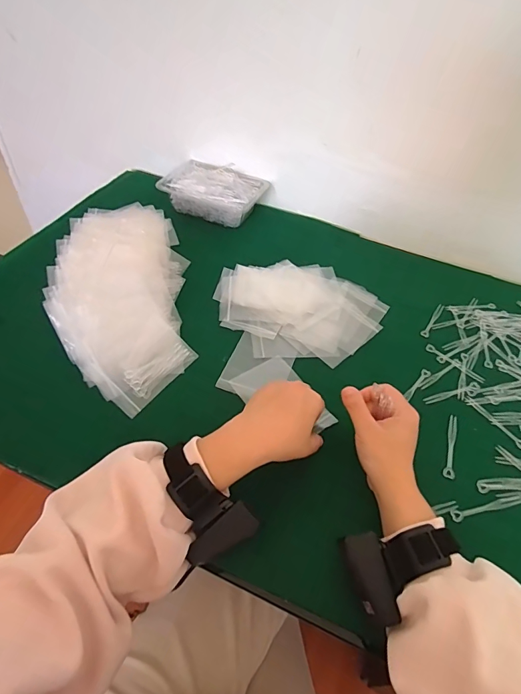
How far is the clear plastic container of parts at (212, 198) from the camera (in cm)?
76.6
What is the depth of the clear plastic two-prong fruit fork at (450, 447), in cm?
48.7
